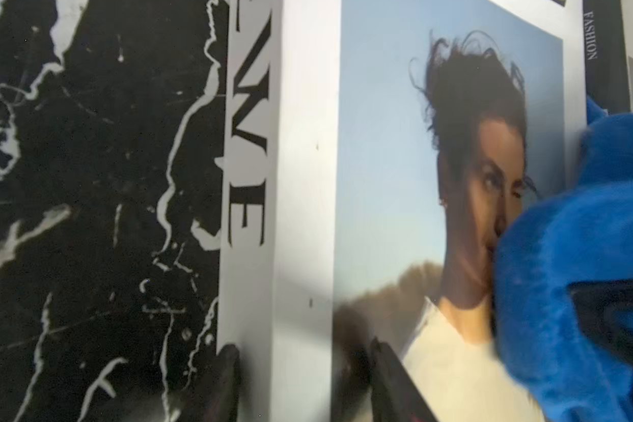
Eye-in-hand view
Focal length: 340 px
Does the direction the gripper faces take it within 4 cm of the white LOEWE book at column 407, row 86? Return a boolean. false
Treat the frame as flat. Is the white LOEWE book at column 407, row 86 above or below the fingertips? above
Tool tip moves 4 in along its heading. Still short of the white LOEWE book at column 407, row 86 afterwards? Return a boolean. false
